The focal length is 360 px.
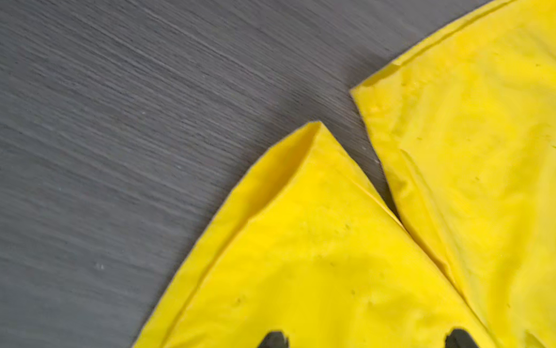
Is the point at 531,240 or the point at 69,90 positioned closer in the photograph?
the point at 69,90

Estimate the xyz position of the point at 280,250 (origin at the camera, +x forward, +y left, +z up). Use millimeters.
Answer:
(249, -5, -47)

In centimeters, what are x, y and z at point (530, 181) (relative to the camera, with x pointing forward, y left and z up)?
(31.1, -25.0, -0.8)

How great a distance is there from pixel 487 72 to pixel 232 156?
0.808 feet

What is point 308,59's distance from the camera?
265mm

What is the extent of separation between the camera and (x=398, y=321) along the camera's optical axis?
25.9 centimetres

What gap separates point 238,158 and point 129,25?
0.324ft

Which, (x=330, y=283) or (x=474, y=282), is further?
(x=474, y=282)

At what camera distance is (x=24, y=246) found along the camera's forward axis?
0.23 metres

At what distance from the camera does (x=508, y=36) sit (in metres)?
0.31

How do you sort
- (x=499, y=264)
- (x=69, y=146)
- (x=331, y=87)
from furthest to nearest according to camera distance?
1. (x=499, y=264)
2. (x=331, y=87)
3. (x=69, y=146)

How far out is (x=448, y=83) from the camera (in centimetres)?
29.1

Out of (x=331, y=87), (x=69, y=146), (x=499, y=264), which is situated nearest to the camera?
(x=69, y=146)

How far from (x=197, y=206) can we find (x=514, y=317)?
0.28 m

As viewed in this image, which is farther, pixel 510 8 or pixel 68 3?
pixel 510 8

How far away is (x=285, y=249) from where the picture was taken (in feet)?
0.82

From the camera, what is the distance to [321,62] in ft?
0.88

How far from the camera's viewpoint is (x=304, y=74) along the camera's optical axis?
0.869 feet

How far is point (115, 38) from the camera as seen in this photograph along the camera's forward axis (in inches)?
9.37

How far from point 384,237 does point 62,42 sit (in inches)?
8.88

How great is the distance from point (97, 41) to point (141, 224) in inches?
4.08

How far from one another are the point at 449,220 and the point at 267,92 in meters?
0.18

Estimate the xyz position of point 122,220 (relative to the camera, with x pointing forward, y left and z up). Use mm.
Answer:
(238, 85, -24)
